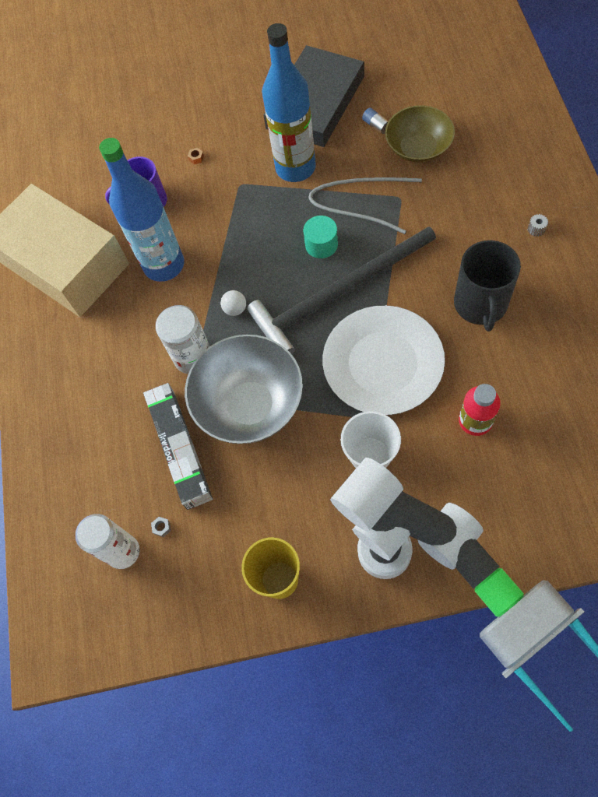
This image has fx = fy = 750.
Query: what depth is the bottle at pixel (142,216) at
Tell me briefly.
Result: Depth: 115.7 centimeters.
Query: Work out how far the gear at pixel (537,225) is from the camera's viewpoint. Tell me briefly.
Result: Around 127.3 centimeters.
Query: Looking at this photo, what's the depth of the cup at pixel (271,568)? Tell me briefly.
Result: About 110.6 centimeters.
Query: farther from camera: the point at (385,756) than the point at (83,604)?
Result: Yes
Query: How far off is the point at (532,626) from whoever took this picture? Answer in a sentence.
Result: The camera is 92.2 centimeters from the point at (532,626).
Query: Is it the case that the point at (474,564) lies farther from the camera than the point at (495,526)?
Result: No
